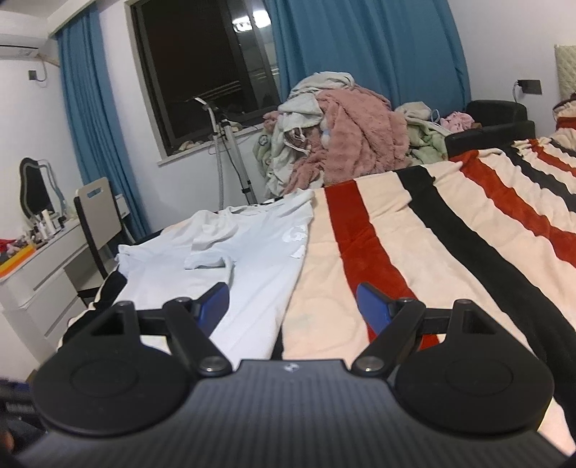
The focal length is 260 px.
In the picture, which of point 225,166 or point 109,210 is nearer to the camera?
point 109,210

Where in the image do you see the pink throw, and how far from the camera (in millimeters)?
(356, 140), 1167 millimeters

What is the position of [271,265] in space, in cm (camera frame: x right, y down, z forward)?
(-3.6, 8.0, 47.2)

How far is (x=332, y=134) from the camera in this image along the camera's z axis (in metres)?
1.179

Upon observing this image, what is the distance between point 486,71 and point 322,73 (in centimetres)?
123.5

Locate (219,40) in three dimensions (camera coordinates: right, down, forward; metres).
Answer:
(-0.532, -1.341, 1.602)

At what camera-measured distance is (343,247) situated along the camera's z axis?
0.501 metres

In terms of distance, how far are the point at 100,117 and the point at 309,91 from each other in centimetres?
153.7

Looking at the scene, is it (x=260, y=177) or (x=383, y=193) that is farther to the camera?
(x=260, y=177)

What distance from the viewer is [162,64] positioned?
160.7cm

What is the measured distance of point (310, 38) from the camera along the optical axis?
146.8 cm

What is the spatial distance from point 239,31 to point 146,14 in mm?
841

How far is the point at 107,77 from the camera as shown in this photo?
146.4 centimetres

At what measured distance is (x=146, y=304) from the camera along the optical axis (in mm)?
447

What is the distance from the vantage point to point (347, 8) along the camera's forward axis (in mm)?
1371

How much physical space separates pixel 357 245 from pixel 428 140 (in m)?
1.089

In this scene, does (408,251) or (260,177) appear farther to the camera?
(260,177)

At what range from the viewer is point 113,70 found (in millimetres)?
1484
